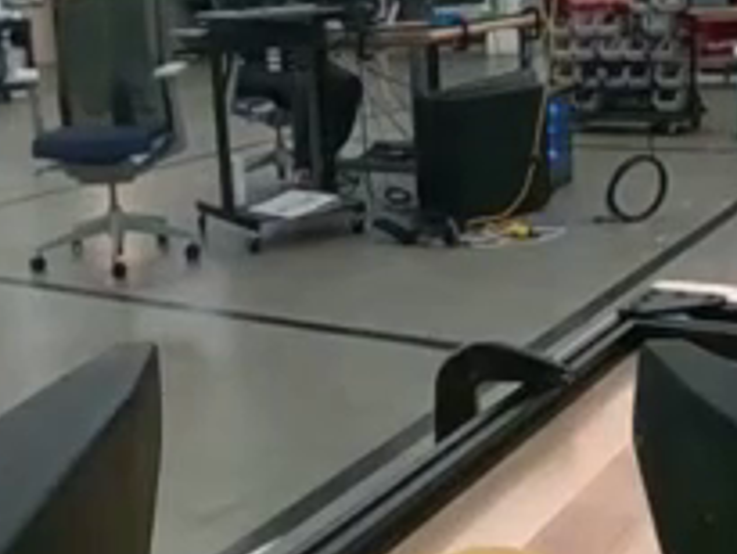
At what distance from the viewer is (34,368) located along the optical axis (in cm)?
362.6

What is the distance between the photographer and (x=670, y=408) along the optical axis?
10.2cm

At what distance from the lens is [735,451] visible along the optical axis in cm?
9.0

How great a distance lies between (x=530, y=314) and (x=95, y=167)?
1.908 metres

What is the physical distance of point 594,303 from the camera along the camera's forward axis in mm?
4018

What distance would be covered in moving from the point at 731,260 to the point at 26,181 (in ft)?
12.343

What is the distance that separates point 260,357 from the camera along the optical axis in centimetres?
370.2

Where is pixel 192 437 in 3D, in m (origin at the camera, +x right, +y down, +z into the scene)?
(-0.474, 0.421, 3.129)

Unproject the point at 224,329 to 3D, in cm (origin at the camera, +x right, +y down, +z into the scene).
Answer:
(-49.8, 17.1, 399.9)

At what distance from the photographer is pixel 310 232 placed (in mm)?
5180

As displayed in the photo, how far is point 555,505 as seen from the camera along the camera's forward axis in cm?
61.2

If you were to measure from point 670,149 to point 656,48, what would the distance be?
1.822ft

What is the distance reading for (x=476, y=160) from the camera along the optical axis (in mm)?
5073

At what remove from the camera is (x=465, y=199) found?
16.737 feet

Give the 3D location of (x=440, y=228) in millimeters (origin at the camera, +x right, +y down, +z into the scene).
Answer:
(300, -218, 5035)

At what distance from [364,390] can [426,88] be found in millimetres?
2230

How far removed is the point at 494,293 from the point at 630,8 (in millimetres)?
2432
